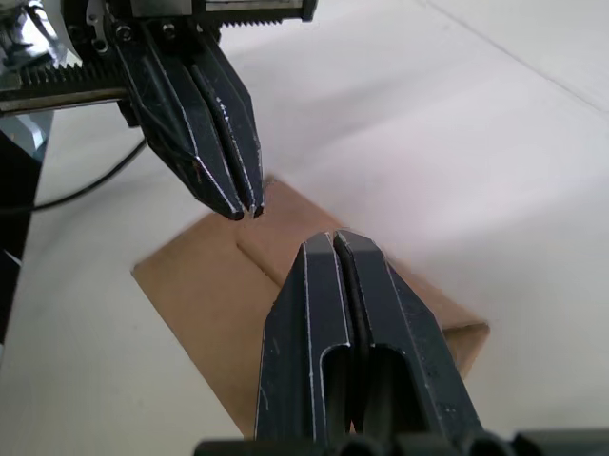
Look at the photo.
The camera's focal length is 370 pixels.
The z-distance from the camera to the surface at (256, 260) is 13 cm.
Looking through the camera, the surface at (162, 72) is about 11 cm away.
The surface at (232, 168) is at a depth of 10 cm.
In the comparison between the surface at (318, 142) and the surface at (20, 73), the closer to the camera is the surface at (20, 73).
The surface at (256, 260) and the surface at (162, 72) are 6 cm apart.
